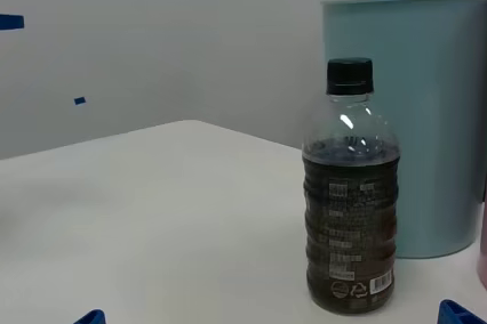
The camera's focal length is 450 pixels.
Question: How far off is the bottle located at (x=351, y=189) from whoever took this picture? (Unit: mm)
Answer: It's 297mm away.

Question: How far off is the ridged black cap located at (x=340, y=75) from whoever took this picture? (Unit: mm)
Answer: It's 291mm away.

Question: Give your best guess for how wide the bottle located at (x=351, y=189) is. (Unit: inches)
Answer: Somewhere near 2.5in.

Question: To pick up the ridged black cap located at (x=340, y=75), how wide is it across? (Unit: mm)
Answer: Something like 29mm.

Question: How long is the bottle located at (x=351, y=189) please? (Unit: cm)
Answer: Probably 18.0cm.

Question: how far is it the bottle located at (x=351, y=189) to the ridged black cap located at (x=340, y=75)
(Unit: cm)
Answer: The distance is about 7.5cm.

